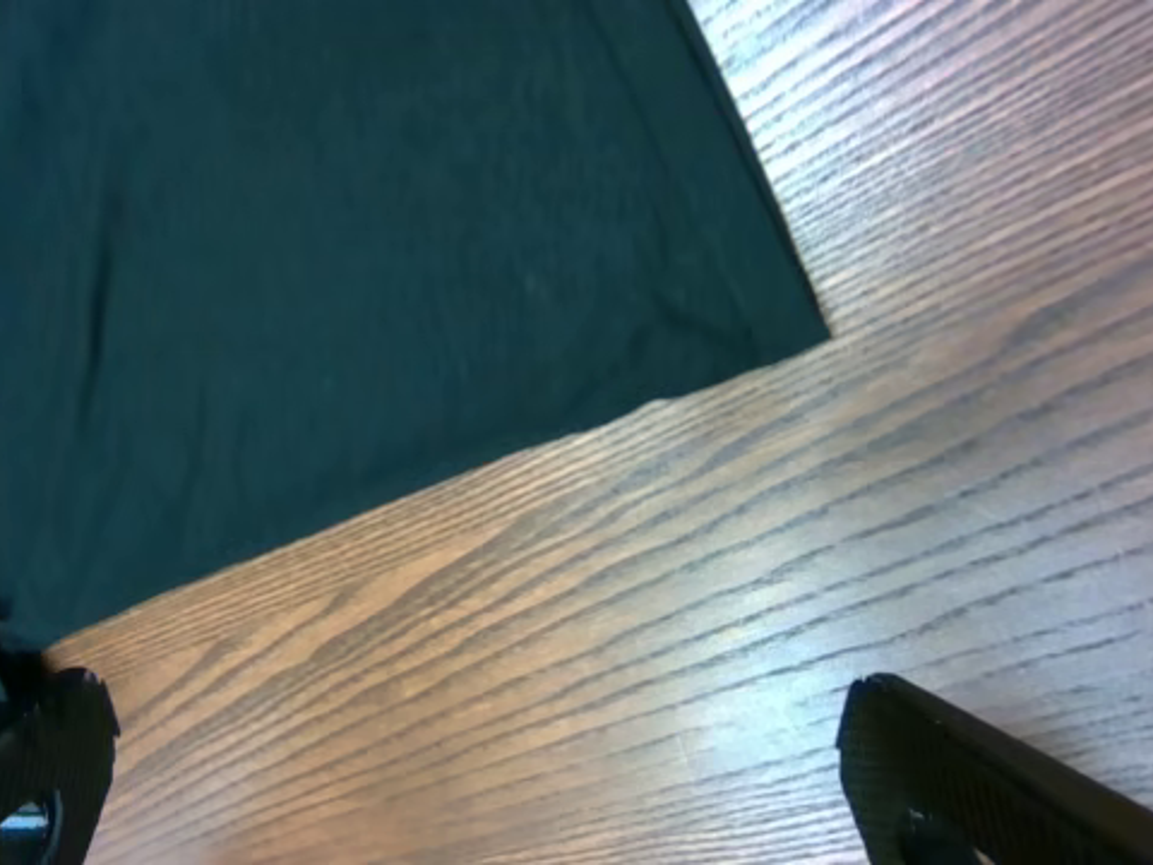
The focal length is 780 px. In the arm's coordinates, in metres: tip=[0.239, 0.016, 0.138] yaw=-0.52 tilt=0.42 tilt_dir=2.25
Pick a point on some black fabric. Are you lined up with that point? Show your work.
Black fabric: pixel (186, 265)
Spot straight below the gripper: (674, 419)
Error right in the image ~ -0.180 m
Error up in the image ~ 0.038 m
Image right, in the arm's axes = (cos(yaw), sin(yaw)) = (cos(-0.52), sin(-0.52)) = (0.868, -0.497)
Image up, in the arm's axes = (-sin(yaw), cos(yaw)) = (0.497, 0.868)
Move = error right * image right + error up * image up = -0.180 * (0.868, -0.497) + 0.038 * (0.497, 0.868) = (-0.137, 0.122) m
Target = tip + move = (0.239, 0.016) + (-0.137, 0.122) = (0.102, 0.138) m
Distance to move = sqrt((-0.137)**2 + 0.122**2) = 0.183 m
Lined up (within 0.02 m)? 0.183 >= 0.02, so no
